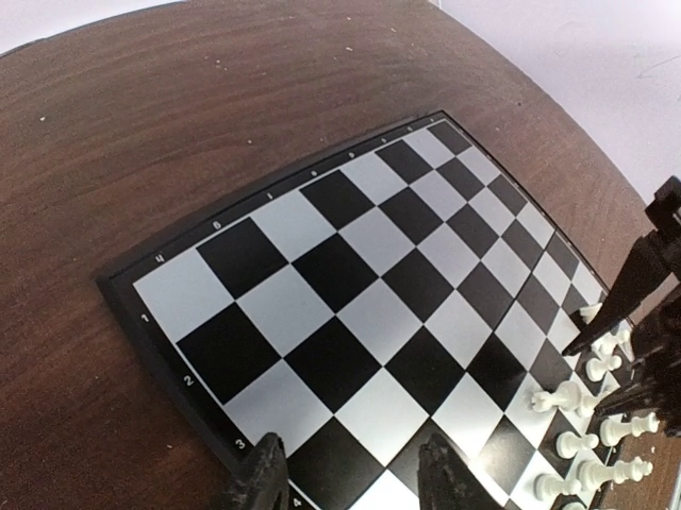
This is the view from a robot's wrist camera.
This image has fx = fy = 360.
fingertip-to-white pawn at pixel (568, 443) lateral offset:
12 cm right
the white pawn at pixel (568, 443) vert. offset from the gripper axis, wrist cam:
7 cm down
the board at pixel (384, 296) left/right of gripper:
Right
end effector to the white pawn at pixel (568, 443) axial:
4 cm
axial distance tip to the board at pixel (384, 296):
9 cm
